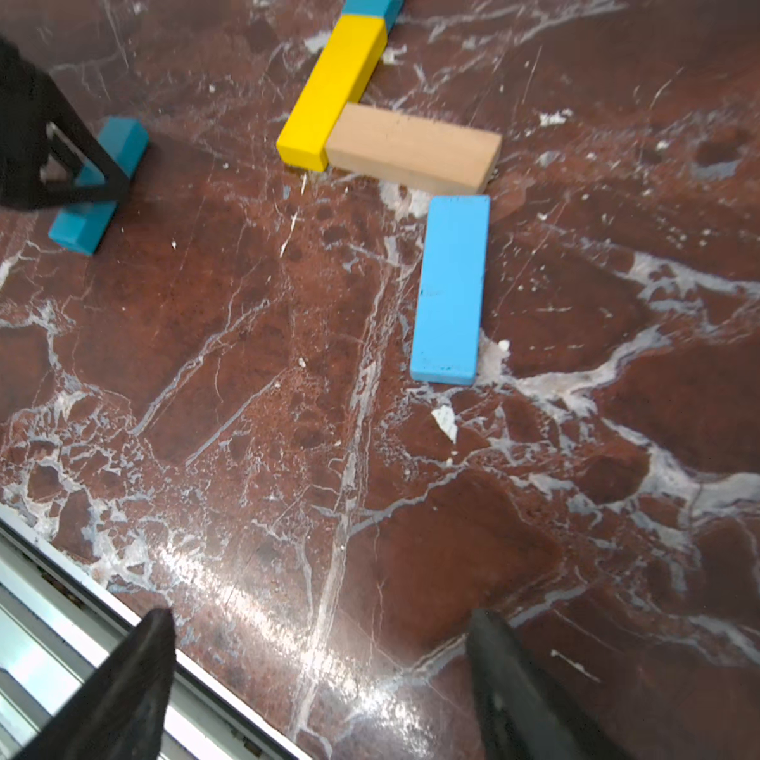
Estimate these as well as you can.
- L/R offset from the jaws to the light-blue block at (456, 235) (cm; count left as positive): -6.5
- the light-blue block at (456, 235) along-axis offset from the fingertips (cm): 15.4
